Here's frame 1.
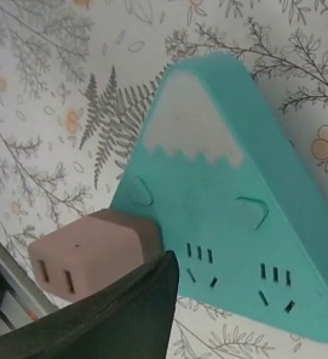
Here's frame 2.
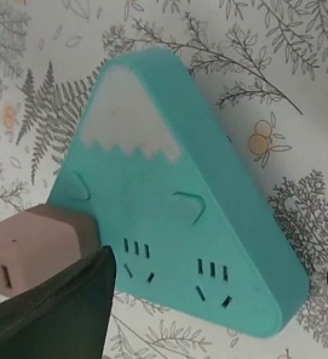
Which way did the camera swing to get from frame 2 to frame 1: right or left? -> left
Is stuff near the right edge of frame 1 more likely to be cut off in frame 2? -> no
